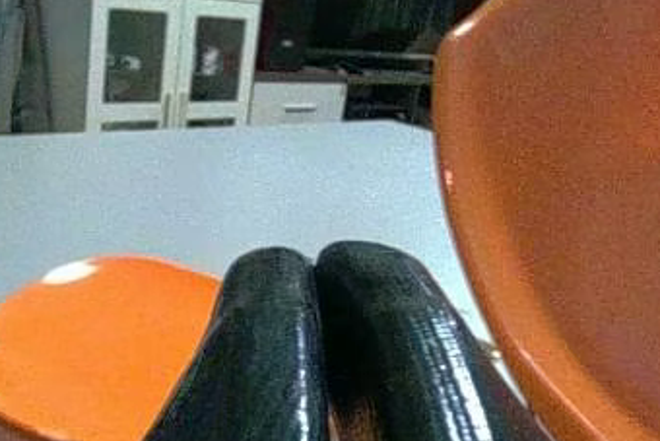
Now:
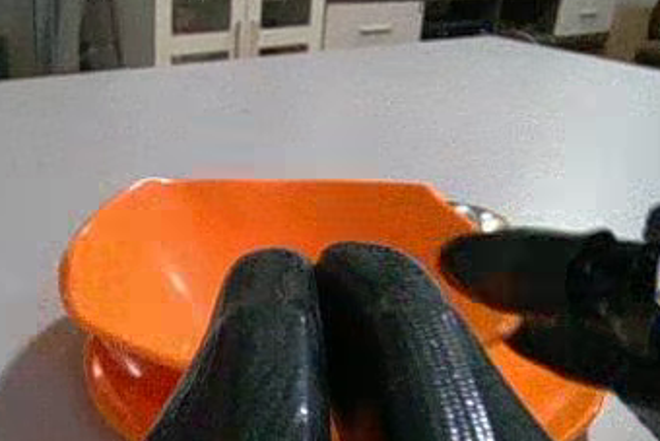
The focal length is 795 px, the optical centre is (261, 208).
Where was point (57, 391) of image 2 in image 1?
out of view
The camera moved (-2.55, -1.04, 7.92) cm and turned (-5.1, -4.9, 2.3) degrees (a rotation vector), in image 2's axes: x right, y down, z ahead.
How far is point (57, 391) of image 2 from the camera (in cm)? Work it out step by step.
In image 1: out of view, so can't triangulate
Depth ≈ 33.9 cm
